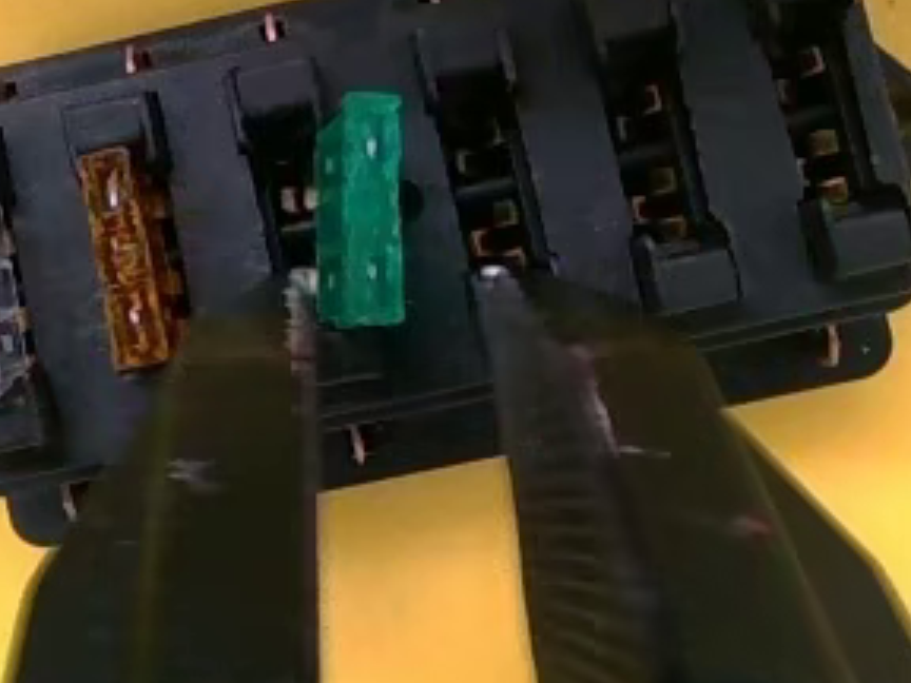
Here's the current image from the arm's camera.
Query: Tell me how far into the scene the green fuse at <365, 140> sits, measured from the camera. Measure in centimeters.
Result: 11.1 cm
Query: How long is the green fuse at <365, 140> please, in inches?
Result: 0.8 in
